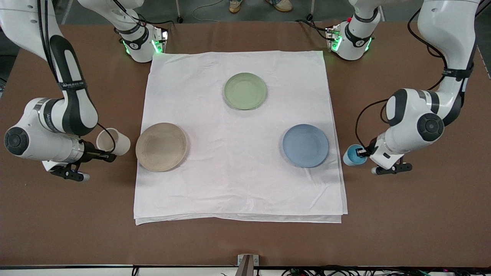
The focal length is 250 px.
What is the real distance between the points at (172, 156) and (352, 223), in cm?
79.6
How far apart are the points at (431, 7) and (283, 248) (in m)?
0.879
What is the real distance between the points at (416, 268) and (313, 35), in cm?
113.7
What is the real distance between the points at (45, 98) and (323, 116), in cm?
101.9
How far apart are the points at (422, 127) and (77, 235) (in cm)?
124.0
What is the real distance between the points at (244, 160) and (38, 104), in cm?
71.8
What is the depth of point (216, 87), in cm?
122.5
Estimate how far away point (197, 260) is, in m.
0.966
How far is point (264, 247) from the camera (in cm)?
97.0
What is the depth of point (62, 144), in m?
0.714
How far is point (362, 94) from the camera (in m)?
1.205
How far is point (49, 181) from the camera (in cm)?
108.3
